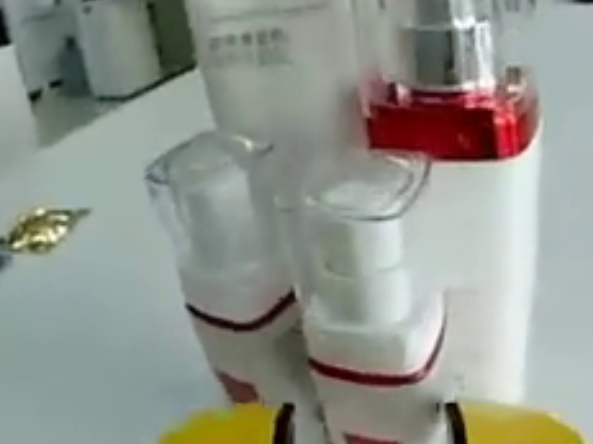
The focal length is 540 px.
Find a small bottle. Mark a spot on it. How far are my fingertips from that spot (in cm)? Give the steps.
Where the fingertips would meet: pixel (414, 389), depth: about 12.8 cm
Small bottle: pixel (373, 324), depth: about 10.6 cm
Forward = object depth - fingertip depth = 10.6 - 12.8 = -2.2 cm
Right of the fingertips: about -1.0 cm
Down from the fingertips: about -2.4 cm
Distance = sqrt(forward^2 + right^2 + down^2) = sqrt((-2.2)^2 + (-1.0)^2 + (-2.4)^2) = 3.4 cm
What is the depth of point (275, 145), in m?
0.137
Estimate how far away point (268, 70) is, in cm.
13.4
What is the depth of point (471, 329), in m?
0.124
